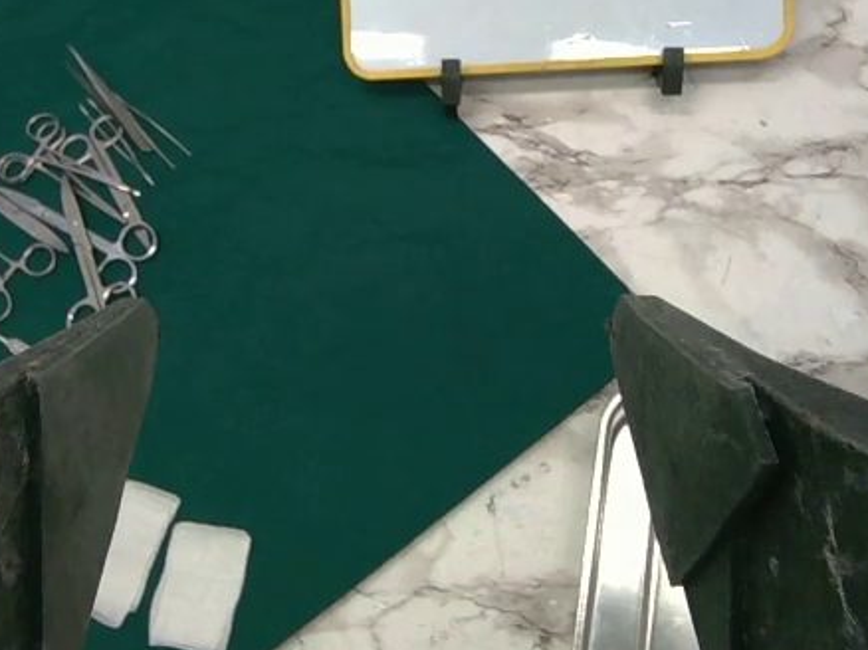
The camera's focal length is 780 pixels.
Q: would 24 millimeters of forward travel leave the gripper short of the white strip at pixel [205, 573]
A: Yes
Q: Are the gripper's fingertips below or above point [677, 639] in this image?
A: Above
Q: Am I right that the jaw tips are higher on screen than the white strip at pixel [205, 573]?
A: Yes
